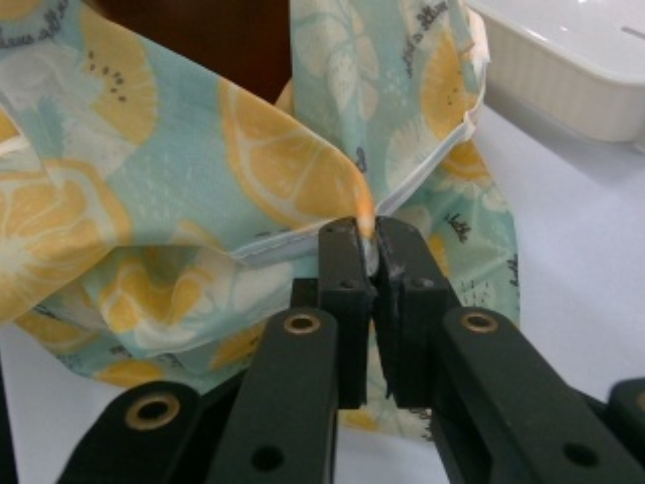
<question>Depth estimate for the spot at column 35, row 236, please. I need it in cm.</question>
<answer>approx. 10.8 centimetres</answer>
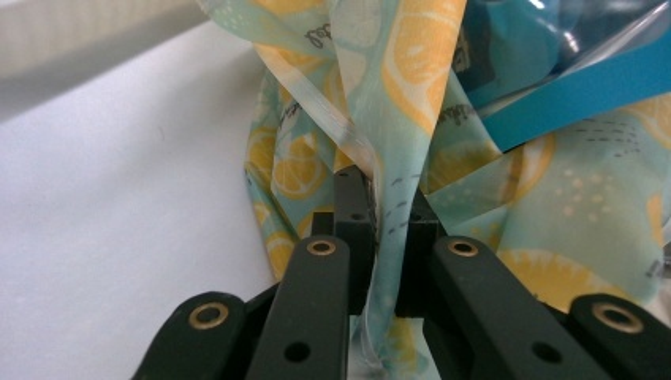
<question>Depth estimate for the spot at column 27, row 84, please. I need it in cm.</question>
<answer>approx. 12.4 centimetres</answer>
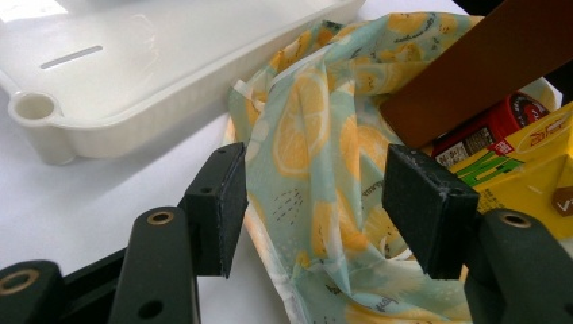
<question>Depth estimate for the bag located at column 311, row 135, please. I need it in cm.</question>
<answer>approx. 12.4 centimetres</answer>
